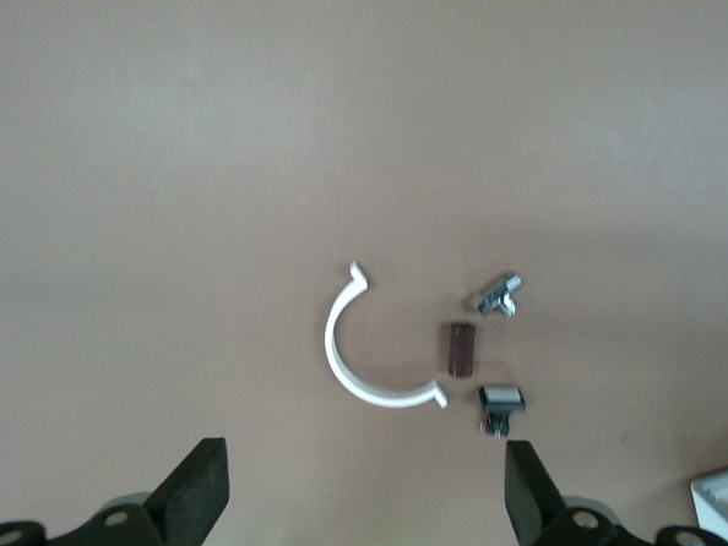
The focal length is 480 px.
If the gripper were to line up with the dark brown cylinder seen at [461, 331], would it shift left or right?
right

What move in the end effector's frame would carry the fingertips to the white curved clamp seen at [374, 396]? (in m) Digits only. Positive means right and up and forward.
[-0.016, -0.101, 0.393]

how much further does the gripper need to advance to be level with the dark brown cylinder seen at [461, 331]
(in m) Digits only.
0.376

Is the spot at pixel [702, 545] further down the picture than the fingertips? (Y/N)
Y

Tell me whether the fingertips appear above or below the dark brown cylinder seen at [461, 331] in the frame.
below

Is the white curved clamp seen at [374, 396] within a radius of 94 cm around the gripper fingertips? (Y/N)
Y

